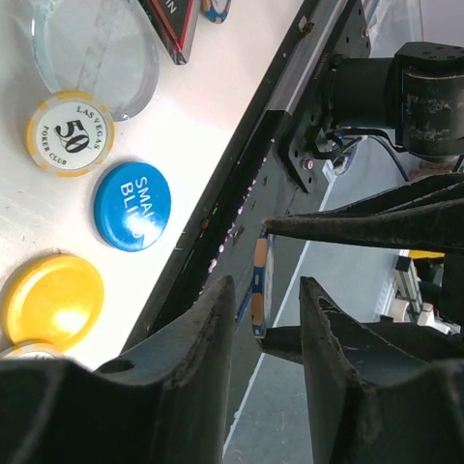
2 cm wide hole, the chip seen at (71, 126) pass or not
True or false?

False.

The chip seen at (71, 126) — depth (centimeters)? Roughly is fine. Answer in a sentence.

The depth is 18 cm.

